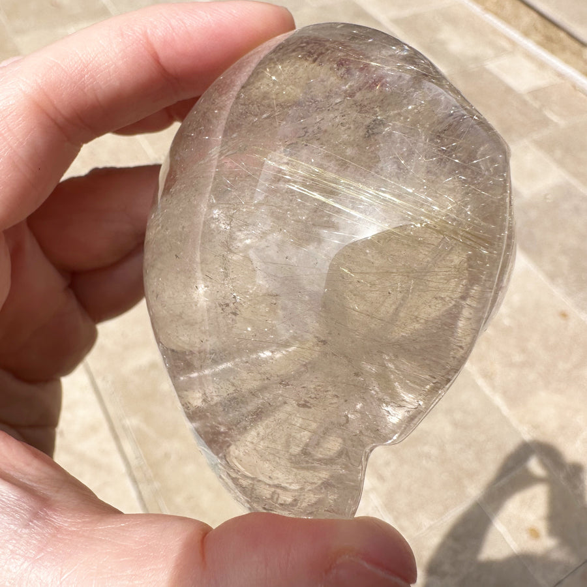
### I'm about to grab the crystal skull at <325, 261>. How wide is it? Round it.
0.05 m

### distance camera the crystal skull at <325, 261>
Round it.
0.13 m

